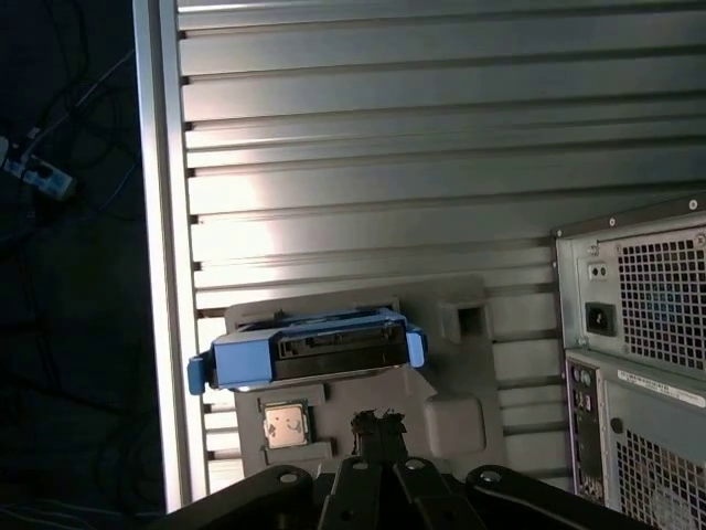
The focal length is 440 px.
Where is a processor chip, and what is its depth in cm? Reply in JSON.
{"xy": [285, 419], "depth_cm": 34.6}
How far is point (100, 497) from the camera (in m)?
1.16
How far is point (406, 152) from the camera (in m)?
0.37
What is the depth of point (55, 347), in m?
1.15
